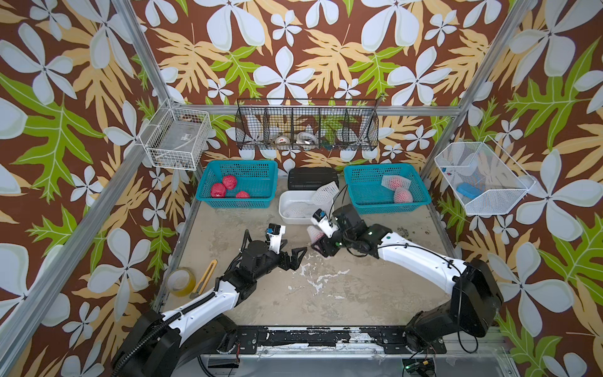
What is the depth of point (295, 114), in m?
0.951
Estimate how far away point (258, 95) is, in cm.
92.0
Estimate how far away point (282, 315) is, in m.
0.817
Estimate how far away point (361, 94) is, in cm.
91.6
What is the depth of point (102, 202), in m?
0.599
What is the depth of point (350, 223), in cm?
64.2
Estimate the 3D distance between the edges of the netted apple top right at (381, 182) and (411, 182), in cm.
13.7
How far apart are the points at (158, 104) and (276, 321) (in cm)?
93.4
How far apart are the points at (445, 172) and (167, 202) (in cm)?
113.6
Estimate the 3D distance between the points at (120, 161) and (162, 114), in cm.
27.8
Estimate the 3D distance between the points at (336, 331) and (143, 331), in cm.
58.1
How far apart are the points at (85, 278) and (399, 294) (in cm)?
96.7
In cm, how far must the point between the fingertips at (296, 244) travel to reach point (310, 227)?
8.1
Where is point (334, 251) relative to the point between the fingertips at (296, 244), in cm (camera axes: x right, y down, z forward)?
12.2, 0.7, -7.6
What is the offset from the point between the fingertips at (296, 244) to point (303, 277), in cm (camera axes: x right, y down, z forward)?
2.6, 14.4, 8.2
